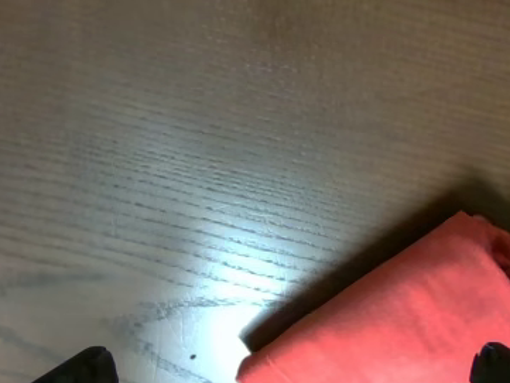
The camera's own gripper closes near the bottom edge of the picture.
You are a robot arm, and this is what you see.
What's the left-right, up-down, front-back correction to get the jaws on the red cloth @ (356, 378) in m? right 0.034 m, down 0.122 m, forward 0.113 m
